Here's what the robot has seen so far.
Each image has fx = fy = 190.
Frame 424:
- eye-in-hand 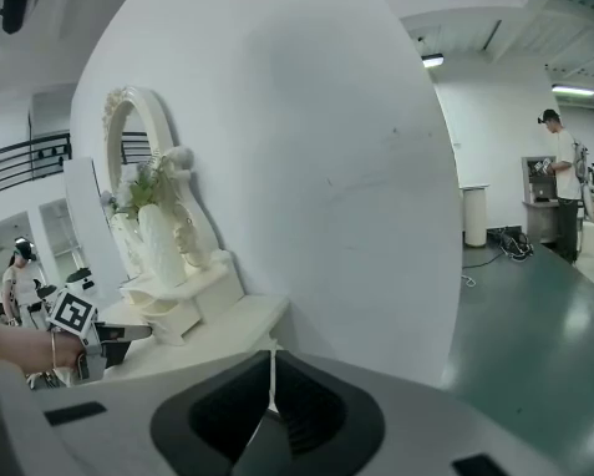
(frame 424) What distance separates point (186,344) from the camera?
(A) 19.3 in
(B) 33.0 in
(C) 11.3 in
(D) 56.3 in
C
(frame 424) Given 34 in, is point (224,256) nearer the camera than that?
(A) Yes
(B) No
A
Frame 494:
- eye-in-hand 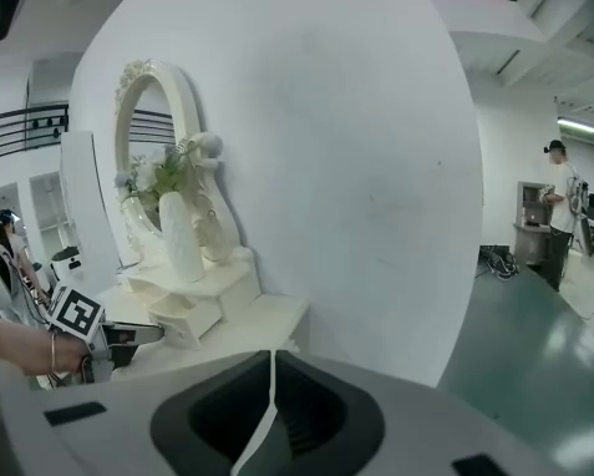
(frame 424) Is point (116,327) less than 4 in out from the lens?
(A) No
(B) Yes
A
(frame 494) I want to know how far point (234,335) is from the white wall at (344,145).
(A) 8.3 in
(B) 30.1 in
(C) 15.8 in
C
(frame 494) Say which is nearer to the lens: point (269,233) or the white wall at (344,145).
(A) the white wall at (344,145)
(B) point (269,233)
A
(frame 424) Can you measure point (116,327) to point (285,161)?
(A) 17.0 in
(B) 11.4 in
A
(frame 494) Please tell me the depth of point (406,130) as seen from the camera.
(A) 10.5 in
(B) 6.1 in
A
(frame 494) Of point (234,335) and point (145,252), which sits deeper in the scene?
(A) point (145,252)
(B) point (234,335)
A
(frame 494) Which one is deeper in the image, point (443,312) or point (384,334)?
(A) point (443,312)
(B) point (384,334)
B
